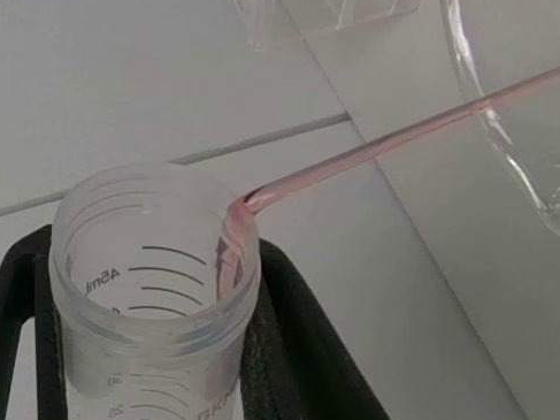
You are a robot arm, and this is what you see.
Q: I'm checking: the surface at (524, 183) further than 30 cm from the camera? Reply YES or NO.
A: YES
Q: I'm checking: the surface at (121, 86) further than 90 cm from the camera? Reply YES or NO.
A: NO
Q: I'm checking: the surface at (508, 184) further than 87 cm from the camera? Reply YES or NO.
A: NO
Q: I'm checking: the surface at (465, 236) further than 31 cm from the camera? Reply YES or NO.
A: YES
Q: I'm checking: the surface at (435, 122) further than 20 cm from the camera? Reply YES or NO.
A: YES
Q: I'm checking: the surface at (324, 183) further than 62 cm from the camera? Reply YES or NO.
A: NO
